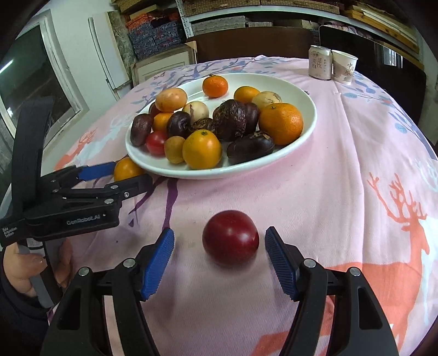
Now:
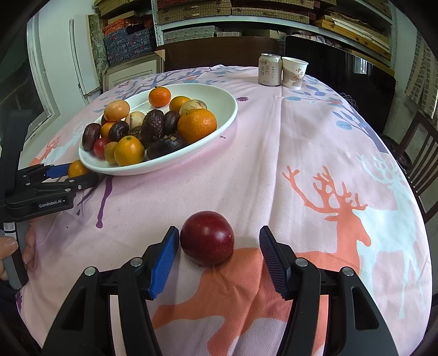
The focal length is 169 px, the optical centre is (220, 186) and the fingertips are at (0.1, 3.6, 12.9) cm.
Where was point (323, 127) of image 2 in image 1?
[386, 130]
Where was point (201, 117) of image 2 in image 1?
[290, 113]
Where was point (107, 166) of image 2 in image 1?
[169, 166]
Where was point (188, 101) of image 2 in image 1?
[261, 93]
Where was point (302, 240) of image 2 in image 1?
[388, 251]
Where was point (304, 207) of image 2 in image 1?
[387, 216]
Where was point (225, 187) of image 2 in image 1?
[320, 195]
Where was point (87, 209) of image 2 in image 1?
[145, 220]
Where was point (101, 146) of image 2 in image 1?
[157, 141]
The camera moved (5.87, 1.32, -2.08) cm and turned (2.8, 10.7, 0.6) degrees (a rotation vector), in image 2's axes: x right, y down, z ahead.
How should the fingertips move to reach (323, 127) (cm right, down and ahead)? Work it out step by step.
Match in image 1: (386, 130)
Lens distortion: too large to triangulate
Depth ~ 21.9 cm
Right of the camera ~ 16.3 cm
Down from the camera ~ -9.4 cm
From the fingertips = (right, down, depth) - fingertips = (16.3, -9.4, 21.9) - (0.1, 3.6, 12.9) = (16.2, -13.0, 9.0) cm
Between the fingers? no
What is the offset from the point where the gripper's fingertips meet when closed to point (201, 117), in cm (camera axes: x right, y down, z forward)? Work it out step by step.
Match in image 1: (290, 113)
Lens distortion: too large to triangulate
Depth ~ 17.1 cm
Right of the camera ~ -2.0 cm
Down from the camera ~ -7.5 cm
From the fingertips = (right, down, depth) - fingertips = (-2.0, -7.5, 17.1) - (0.1, 3.6, 12.9) = (-2.1, -11.1, 4.2) cm
Between the fingers? no
